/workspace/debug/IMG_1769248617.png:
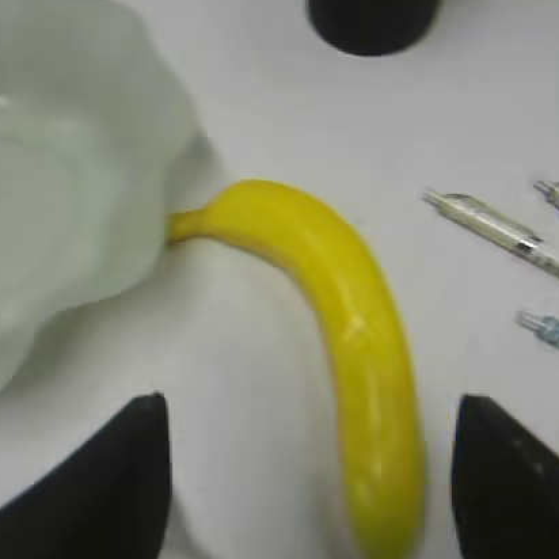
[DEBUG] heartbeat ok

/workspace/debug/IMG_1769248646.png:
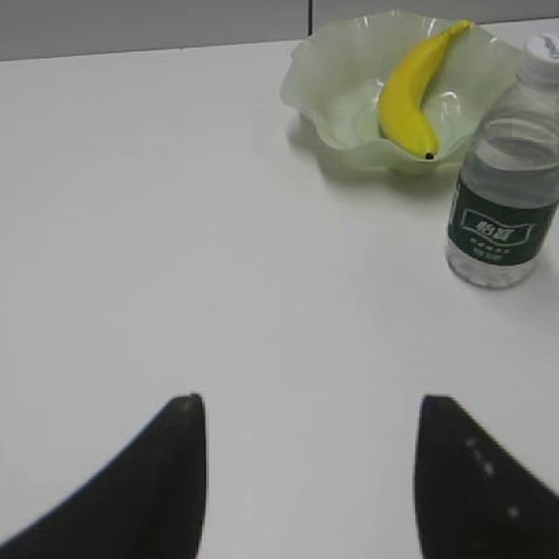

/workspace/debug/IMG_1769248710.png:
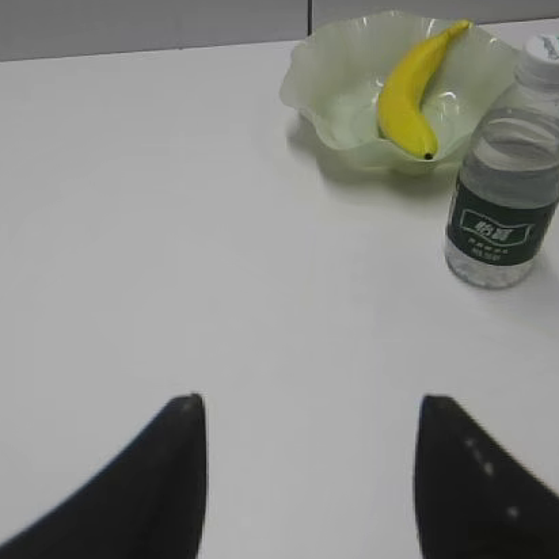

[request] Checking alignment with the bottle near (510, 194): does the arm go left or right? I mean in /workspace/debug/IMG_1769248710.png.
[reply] right
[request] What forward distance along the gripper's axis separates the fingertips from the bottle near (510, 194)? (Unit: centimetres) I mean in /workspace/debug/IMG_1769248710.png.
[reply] 29.1 centimeters
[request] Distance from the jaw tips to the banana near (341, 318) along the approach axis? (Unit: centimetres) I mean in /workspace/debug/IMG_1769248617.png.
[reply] 14.8 centimeters
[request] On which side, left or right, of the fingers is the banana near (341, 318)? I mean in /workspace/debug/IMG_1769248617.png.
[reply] right
